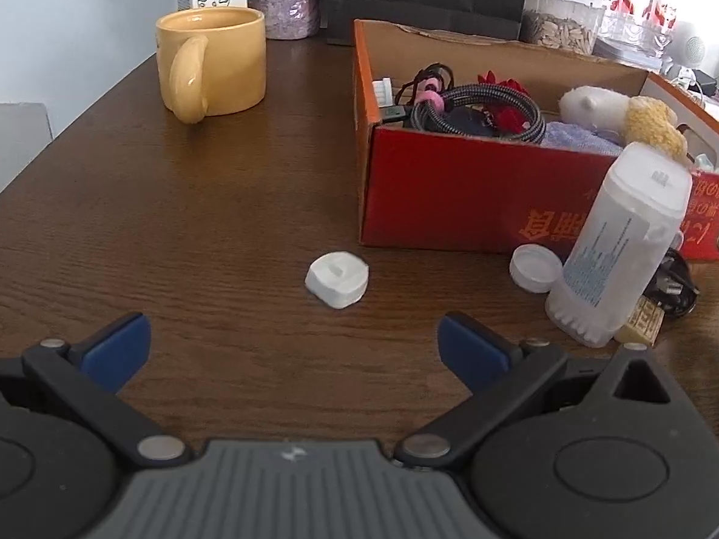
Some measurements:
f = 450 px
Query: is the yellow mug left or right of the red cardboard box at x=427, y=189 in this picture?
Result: left
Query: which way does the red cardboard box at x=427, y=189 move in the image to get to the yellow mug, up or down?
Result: up
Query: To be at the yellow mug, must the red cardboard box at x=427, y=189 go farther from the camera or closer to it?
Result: farther
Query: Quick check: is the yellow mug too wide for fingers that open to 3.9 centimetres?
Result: Yes
